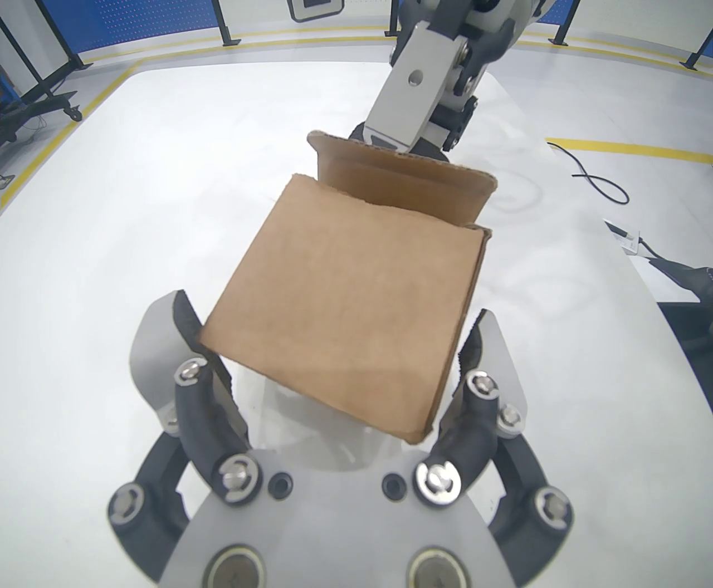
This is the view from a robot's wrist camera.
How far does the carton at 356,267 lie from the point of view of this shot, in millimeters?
104 mm
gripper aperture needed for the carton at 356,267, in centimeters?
8.9 cm
